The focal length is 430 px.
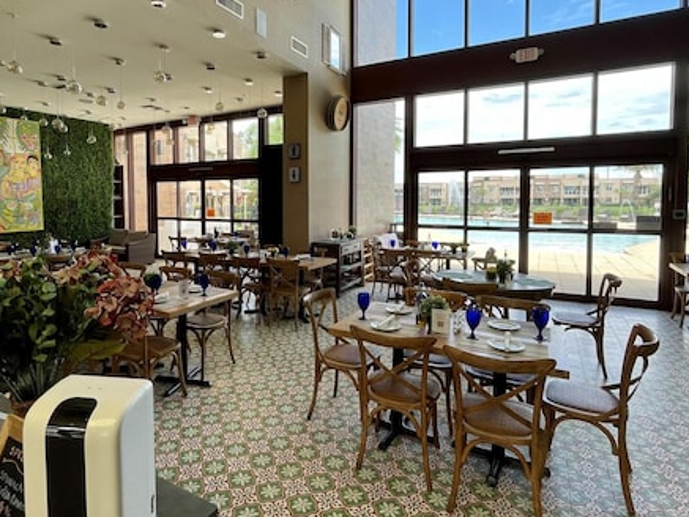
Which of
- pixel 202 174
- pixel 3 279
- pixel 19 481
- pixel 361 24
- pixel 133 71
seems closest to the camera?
pixel 19 481

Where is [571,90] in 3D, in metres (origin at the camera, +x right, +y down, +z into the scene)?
(3.43, -2.62, 6.71)

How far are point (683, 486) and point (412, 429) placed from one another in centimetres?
150

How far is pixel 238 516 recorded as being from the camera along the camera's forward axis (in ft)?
7.55

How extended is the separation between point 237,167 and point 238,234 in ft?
6.36

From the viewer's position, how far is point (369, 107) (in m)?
8.35

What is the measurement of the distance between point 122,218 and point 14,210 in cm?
374

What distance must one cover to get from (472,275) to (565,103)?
3.73 metres

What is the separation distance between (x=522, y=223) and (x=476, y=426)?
18.0 feet

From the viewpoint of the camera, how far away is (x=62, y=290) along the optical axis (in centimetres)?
107

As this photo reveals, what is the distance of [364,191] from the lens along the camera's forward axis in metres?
8.41

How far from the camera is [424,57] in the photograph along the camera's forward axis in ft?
24.0

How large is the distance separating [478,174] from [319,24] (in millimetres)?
3683

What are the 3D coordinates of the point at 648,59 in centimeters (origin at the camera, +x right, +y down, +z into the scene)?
(418, -281, 616)

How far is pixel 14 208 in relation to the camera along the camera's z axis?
27.9 feet

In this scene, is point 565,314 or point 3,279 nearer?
point 3,279

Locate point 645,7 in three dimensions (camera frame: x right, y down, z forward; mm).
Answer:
(4175, -3564, 6140)

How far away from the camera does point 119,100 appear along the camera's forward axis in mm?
8176

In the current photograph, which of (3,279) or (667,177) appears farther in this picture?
(667,177)

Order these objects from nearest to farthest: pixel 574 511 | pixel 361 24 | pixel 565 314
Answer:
pixel 574 511, pixel 565 314, pixel 361 24

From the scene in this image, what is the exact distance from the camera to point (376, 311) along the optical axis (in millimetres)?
3415

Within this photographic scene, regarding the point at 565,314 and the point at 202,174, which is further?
the point at 202,174

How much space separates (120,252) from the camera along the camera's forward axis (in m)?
8.80
